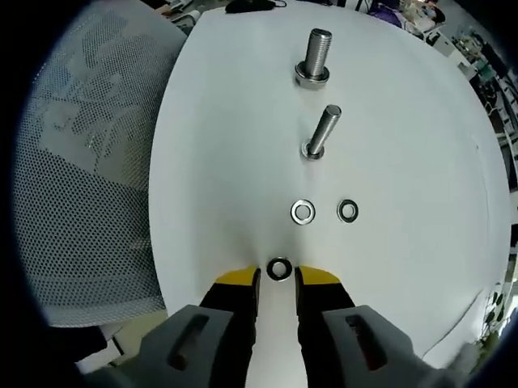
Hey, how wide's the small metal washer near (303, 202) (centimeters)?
Maybe 2 cm.
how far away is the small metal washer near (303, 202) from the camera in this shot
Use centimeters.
Looks like 13 cm.
